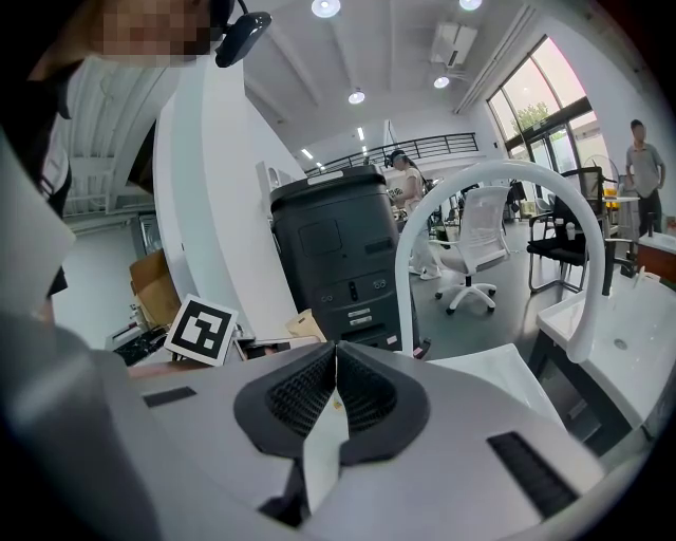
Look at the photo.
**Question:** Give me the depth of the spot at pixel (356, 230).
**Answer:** It's 60.1cm away.

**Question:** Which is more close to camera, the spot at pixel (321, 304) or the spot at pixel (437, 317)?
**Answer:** The spot at pixel (321, 304), I think.

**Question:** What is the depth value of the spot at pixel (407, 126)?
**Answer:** The camera is 416.2cm from the spot at pixel (407, 126).

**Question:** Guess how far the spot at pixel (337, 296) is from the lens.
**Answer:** I'd estimate 64.7cm.

